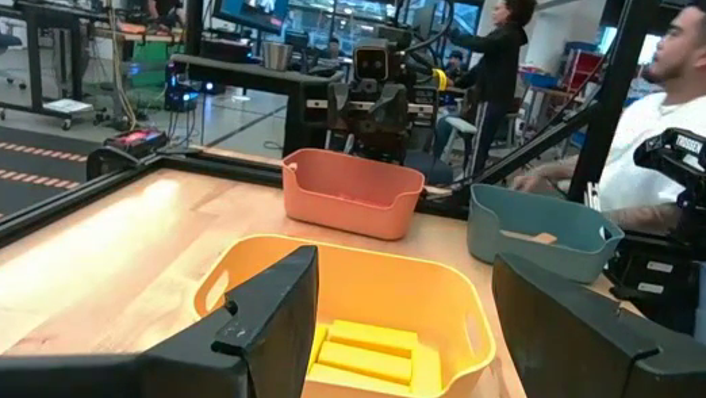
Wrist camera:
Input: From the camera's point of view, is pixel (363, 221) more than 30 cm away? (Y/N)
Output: Y
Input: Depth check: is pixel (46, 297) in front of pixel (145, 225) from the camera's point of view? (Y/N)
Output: Y
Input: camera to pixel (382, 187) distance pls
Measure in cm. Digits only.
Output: 72.2
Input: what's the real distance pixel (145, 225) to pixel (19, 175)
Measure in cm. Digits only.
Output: 280.6
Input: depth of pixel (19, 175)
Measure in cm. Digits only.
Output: 273.5
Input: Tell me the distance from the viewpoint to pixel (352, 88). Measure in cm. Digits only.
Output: 58.7
